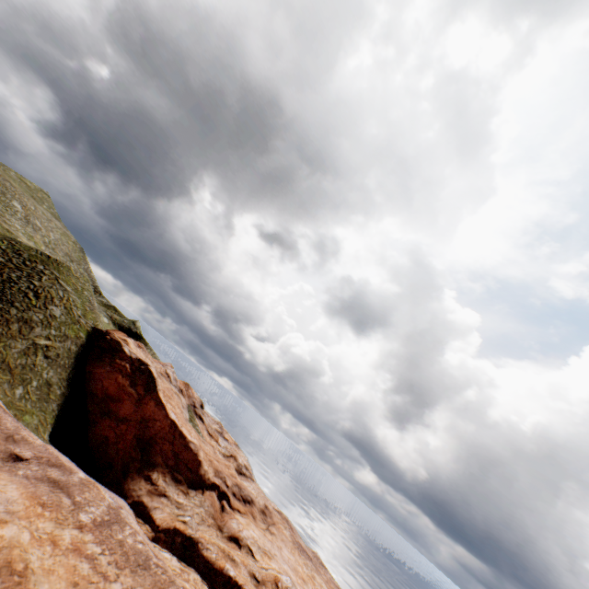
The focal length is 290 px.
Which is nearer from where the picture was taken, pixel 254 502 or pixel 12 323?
pixel 12 323

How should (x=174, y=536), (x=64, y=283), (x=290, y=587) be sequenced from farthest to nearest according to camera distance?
(x=64, y=283) → (x=290, y=587) → (x=174, y=536)

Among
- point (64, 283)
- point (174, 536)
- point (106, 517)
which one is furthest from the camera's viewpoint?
point (64, 283)

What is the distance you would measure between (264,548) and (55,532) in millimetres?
26985

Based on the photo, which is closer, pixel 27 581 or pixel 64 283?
pixel 27 581

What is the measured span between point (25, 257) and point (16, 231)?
64.3 feet

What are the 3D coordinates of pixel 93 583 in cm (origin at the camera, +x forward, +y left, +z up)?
(1616, 1103, -1583)

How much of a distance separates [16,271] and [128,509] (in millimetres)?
28218

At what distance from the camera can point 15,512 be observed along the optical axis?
16781 millimetres

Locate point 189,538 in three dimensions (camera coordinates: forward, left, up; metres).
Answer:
(28.44, 10.18, -23.59)

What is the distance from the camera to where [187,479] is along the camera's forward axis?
35875 mm

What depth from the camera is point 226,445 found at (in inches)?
2153

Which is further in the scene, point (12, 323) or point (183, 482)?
point (183, 482)

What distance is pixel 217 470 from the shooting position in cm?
3947

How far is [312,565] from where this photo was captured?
139 ft

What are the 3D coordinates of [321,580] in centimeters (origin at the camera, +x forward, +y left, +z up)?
(4091, -377, -3969)

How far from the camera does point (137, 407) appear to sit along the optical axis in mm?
34938

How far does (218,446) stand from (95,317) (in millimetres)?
29641

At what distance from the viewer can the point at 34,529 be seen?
16.6m

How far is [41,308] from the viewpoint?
32.8 m

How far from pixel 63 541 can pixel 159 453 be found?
1838cm

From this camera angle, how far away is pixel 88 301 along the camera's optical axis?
41.2m

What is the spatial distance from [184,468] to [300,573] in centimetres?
2003
